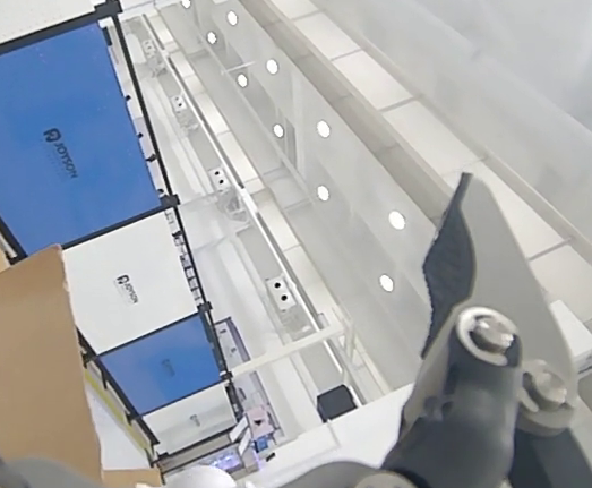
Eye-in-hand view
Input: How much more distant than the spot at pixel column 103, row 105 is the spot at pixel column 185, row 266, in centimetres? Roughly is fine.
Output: 121 centimeters
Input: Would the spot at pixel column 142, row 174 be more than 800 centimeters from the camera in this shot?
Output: No
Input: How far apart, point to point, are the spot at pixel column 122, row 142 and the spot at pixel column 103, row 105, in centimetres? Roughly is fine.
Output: 28 centimeters
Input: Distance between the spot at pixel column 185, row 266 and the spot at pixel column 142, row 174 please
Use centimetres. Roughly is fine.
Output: 95 centimeters
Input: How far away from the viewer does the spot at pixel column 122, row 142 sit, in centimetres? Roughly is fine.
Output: 289 centimeters
